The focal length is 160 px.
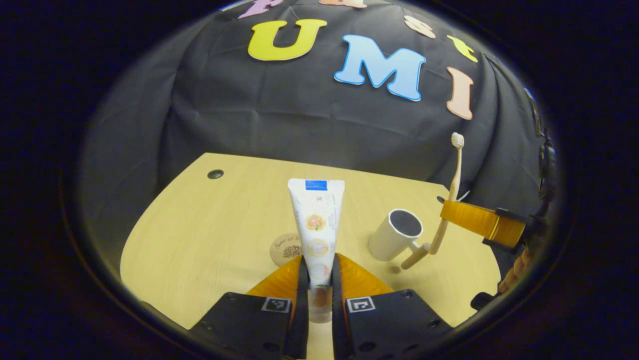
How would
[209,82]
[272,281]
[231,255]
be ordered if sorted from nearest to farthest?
[272,281] → [231,255] → [209,82]

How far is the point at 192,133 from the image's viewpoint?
25.42 inches

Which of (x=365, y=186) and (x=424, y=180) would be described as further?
(x=424, y=180)

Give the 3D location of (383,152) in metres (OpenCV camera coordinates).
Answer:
(0.321, -0.179, 0.754)

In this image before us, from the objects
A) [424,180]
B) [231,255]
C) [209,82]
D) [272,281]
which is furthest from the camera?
[424,180]

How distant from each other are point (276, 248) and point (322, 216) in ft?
0.902

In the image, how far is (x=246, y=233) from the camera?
33.1cm

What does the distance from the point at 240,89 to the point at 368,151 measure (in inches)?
28.04

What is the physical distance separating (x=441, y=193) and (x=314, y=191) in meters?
0.877

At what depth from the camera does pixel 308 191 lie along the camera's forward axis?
0.306 feet

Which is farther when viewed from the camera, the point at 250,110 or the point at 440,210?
the point at 250,110

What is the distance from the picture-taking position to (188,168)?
47.9 cm

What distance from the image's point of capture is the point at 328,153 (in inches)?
29.90

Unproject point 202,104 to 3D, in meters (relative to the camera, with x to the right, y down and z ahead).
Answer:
(-0.616, -0.469, 0.564)

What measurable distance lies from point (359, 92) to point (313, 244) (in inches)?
28.27

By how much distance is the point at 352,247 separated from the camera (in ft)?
1.123

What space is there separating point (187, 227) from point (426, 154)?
1088 mm

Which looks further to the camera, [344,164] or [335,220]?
[344,164]

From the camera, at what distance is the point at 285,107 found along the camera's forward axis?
0.626m

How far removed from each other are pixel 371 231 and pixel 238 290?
1.169ft

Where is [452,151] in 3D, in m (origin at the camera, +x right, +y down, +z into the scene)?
(0.812, -0.225, 0.719)

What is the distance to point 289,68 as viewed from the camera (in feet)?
1.693

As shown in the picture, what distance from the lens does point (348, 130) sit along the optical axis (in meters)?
0.691
